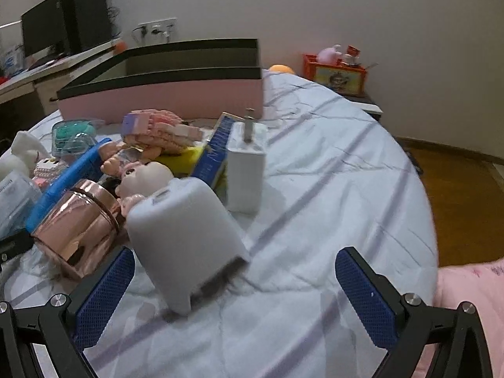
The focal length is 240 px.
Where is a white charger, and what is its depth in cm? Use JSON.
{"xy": [246, 167], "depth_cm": 14.6}
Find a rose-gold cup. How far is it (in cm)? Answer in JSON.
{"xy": [82, 229], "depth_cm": 11.5}
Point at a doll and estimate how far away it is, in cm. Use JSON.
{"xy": [144, 175], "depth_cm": 14.7}
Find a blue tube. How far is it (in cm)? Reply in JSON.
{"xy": [70, 179], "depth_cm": 14.7}
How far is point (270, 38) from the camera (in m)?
1.175
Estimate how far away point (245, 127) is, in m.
0.147
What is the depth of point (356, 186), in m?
0.176
